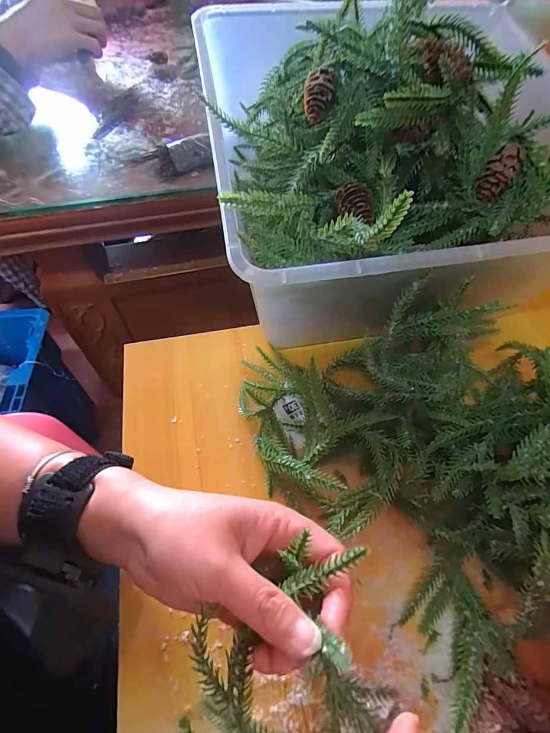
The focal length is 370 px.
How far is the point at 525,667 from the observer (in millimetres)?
220

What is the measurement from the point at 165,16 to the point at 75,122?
1.068 ft

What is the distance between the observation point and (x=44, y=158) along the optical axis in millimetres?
474

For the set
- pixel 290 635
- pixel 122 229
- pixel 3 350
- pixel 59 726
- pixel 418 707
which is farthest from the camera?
pixel 3 350

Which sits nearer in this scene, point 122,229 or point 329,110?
point 329,110

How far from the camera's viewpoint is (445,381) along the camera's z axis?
273 millimetres

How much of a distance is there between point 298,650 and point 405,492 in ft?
0.411

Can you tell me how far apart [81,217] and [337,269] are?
1.201ft

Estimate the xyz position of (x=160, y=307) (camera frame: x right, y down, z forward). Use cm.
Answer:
(-19.3, -9.9, 61.9)

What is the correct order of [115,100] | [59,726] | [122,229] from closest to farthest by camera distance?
[59,726]
[122,229]
[115,100]

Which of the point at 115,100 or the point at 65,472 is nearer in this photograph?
the point at 65,472

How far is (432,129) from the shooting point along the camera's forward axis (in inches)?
9.37

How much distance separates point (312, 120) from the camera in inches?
10.13

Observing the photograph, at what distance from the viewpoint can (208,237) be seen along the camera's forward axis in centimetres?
62.5

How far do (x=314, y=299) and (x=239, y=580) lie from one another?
17.4 centimetres

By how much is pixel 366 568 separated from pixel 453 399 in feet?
0.446

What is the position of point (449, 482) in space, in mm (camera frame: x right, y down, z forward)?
(112, 75, 236)

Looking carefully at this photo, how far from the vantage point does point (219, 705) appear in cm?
20.1

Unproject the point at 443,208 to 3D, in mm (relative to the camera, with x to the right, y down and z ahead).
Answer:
(111, -104, 241)

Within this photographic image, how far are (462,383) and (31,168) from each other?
1.766ft

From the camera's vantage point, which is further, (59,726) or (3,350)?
(3,350)

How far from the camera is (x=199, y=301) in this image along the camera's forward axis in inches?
24.24

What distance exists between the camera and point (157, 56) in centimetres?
65.5
